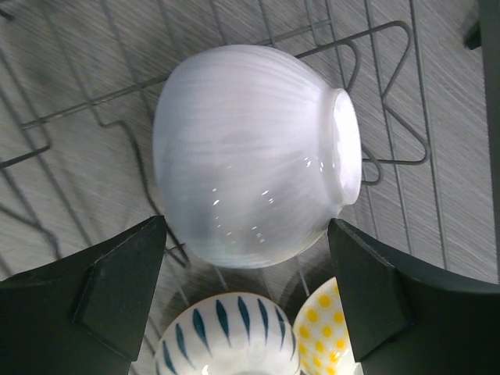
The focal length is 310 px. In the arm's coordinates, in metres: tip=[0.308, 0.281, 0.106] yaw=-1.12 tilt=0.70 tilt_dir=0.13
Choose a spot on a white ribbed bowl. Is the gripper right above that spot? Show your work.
White ribbed bowl: pixel (258, 146)
Going straight down, the gripper lands at: (245, 223)
Offset right in the image ≈ -0.002 m
Offset up in the image ≈ 0.040 m
Image right, in the arm's axes = (cos(yaw), sin(yaw)) = (cos(-1.12), sin(-1.12)) = (0.436, -0.900)
Image up, in the arm's axes = (-sin(yaw), cos(yaw)) = (0.900, 0.436)
Move = offset right * image right + offset up * image up = -0.002 * (0.436, -0.900) + 0.040 * (0.900, 0.436) = (0.035, 0.019) m
New position = tip + move = (0.308, 0.281) + (0.035, 0.019) = (0.343, 0.300) m
Length of the move = sqrt(0.035^2 + 0.019^2) = 0.040 m
Lined up (within 0.02 m)? 0.040 >= 0.02, so no
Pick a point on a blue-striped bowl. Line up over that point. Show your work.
Blue-striped bowl: pixel (233, 333)
Going straight down, the gripper lands at: (245, 223)
Offset right in the image ≈ -0.002 m
Offset up in the image ≈ -0.078 m
Image right, in the arm's axes = (cos(yaw), sin(yaw)) = (cos(-1.12), sin(-1.12)) = (0.436, -0.900)
Image up, in the arm's axes = (-sin(yaw), cos(yaw)) = (0.900, 0.436)
Move = offset right * image right + offset up * image up = -0.002 * (0.436, -0.900) + (-0.078) * (0.900, 0.436) = (-0.071, -0.032) m
New position = tip + move = (0.308, 0.281) + (-0.071, -0.032) = (0.237, 0.249) m
Length of the move = sqrt((-0.071)^2 + (-0.032)^2) = 0.078 m
Lined up before the move (within 0.02 m)? 0.078 >= 0.02, so no
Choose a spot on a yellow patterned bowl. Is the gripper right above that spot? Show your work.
Yellow patterned bowl: pixel (320, 328)
Going straight down, the gripper lands at: (245, 223)
Offset right in the image ≈ 0.074 m
Offset up in the image ≈ -0.110 m
Image right, in the arm's axes = (cos(yaw), sin(yaw)) = (cos(-1.12), sin(-1.12)) = (0.436, -0.900)
Image up, in the arm's axes = (-sin(yaw), cos(yaw)) = (0.900, 0.436)
Move = offset right * image right + offset up * image up = 0.074 * (0.436, -0.900) + (-0.110) * (0.900, 0.436) = (-0.067, -0.115) m
New position = tip + move = (0.308, 0.281) + (-0.067, -0.115) = (0.241, 0.166) m
Length of the move = sqrt((-0.067)^2 + (-0.115)^2) = 0.133 m
Lined up (within 0.02 m)? 0.133 >= 0.02, so no
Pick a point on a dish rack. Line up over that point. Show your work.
Dish rack: pixel (348, 56)
Going straight down, the gripper lands at: (245, 223)
Offset right in the image ≈ 0.102 m
Offset up in the image ≈ 0.098 m
Image right, in the arm's axes = (cos(yaw), sin(yaw)) = (cos(-1.12), sin(-1.12)) = (0.436, -0.900)
Image up, in the arm's axes = (-sin(yaw), cos(yaw)) = (0.900, 0.436)
Move = offset right * image right + offset up * image up = 0.102 * (0.436, -0.900) + 0.098 * (0.900, 0.436) = (0.133, -0.049) m
New position = tip + move = (0.308, 0.281) + (0.133, -0.049) = (0.441, 0.232) m
Length of the move = sqrt(0.133^2 + (-0.049)^2) = 0.142 m
Lined up before the move (within 0.02 m)? 0.142 >= 0.02, so no
